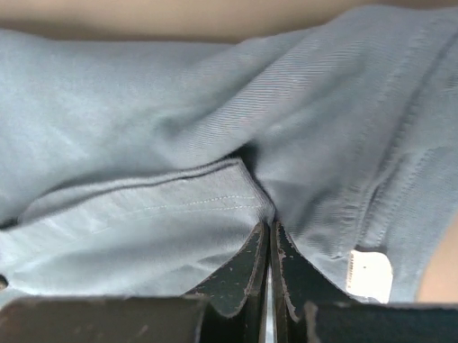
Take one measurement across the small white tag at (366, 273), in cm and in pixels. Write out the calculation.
Physical size ~ 1.9 cm
Endpoints: (348, 271), (392, 276)
Size in pixels = sqrt((392 - 348)**2 + (276 - 271)**2) = 44 px
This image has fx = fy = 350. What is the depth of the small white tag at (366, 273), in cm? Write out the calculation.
Distance from the camera = focal length * physical size / size in pixels = 350 * 1.9 / 44 = 15.1 cm
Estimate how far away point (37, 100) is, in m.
0.14
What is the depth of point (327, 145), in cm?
12.8
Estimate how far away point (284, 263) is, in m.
0.10
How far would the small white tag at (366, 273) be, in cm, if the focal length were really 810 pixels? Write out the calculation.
Distance from the camera = focal length * physical size / size in pixels = 810 * 1.9 / 44 = 35.0 cm
